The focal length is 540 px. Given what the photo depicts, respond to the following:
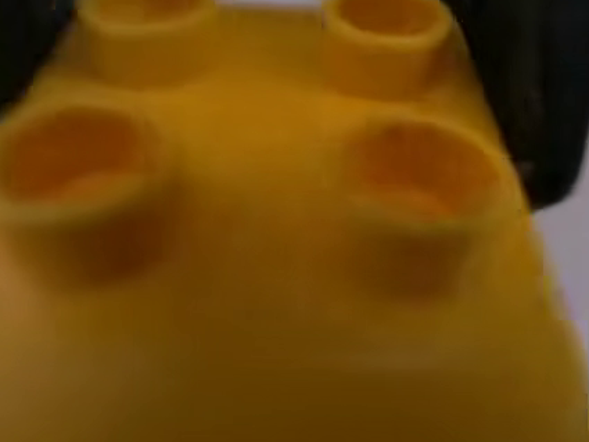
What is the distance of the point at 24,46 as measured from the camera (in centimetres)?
3.9

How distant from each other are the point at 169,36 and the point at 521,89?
0.077ft

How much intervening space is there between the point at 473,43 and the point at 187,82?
22mm

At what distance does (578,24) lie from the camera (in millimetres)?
31

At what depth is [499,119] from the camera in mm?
37

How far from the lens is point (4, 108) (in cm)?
3.7

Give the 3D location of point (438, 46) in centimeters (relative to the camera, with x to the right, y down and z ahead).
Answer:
(1.1, -1.3, 4.0)

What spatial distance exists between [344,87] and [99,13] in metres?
0.02

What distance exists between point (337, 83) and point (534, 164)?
15 millimetres

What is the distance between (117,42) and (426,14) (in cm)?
2.3

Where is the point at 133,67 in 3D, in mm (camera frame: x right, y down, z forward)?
(-11, -10, 37)

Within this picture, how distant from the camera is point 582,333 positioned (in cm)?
11.0

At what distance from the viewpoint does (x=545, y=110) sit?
33 mm

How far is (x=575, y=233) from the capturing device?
0.13 metres

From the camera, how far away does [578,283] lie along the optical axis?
118mm

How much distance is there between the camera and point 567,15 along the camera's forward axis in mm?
31

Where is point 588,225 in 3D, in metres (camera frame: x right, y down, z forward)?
(0.072, 0.001, 0.128)
